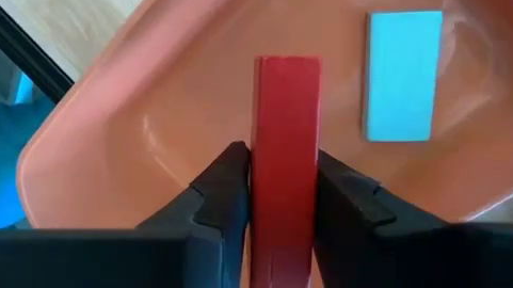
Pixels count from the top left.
distance from the red block at (285, 117) to the teal-blue block at (402, 74) is roughly 4.1 in
End to end, the teal-blue block at (402, 74) spans about 2.5 in.
Between the red block at (285, 117) and the teal-blue block at (402, 74), the one that comes first in depth is the red block.
